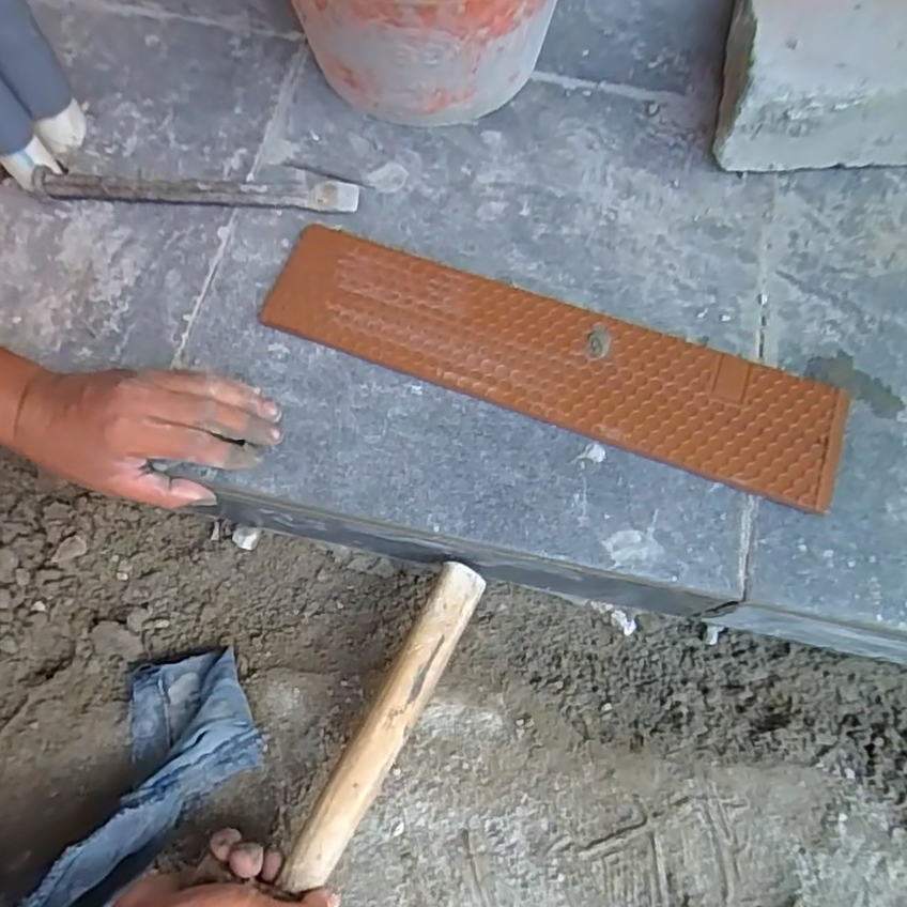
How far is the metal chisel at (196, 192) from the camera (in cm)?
47.5
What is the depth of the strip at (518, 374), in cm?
43.5
